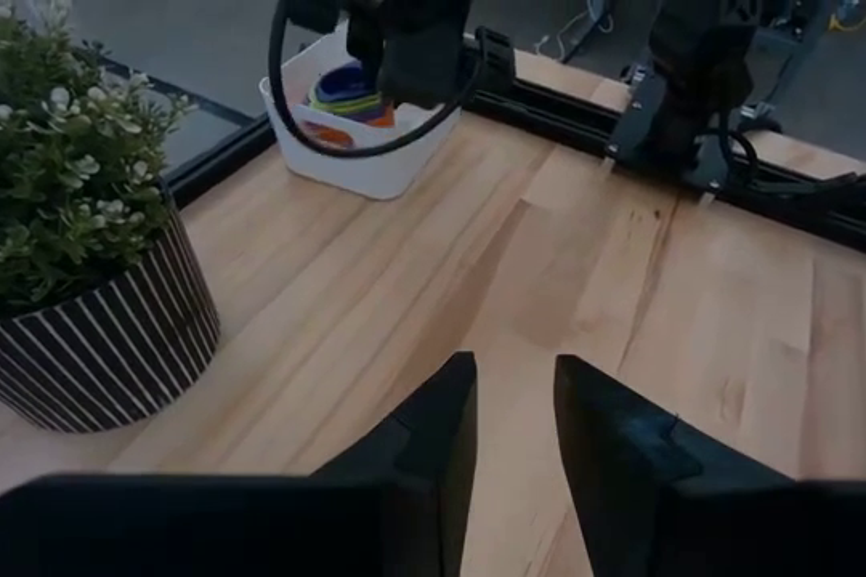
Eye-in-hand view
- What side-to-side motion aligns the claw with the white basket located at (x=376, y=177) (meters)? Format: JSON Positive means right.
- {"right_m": -0.103}
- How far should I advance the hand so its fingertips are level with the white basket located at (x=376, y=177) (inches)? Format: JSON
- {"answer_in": 14.8}
